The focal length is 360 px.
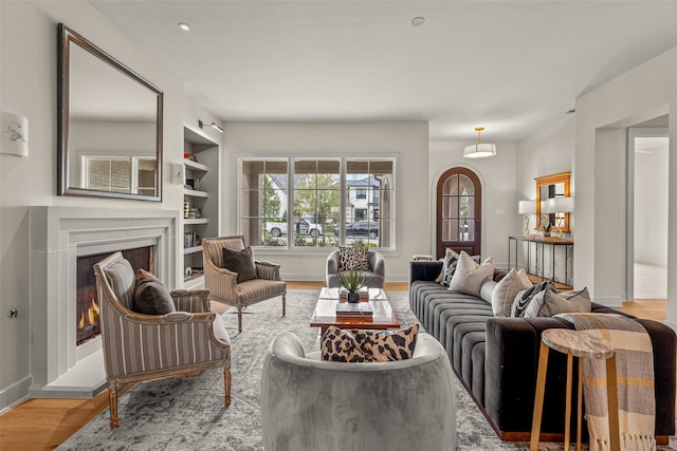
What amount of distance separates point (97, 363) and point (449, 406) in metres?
2.69

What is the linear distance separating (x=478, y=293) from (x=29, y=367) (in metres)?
3.49

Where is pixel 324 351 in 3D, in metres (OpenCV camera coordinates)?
(-0.05, 0.48, 1.37)

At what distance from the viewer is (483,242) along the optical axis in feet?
26.1

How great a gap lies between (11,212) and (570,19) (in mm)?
4384

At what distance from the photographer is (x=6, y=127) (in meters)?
2.17

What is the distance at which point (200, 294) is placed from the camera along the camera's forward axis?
108 inches

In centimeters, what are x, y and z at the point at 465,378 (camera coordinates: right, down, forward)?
(82, 98, 233)

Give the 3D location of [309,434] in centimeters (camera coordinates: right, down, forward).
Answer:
(-10, 69, 120)

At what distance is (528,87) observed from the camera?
4.64 m

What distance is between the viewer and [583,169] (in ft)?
16.3

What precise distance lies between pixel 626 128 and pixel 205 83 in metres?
5.43

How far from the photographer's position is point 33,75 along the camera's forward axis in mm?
2414

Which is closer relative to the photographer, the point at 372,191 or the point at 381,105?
the point at 381,105

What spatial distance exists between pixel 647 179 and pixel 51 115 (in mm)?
9648

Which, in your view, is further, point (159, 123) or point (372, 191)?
point (372, 191)

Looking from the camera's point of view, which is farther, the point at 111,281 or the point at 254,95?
the point at 254,95

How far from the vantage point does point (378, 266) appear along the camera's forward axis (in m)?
4.73

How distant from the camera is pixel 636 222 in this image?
8.03 m

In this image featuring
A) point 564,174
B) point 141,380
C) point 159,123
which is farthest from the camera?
point 564,174

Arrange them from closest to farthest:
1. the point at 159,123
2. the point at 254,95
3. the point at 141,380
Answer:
the point at 141,380
the point at 159,123
the point at 254,95

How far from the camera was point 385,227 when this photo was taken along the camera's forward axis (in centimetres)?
645

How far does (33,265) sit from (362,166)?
16.0 ft
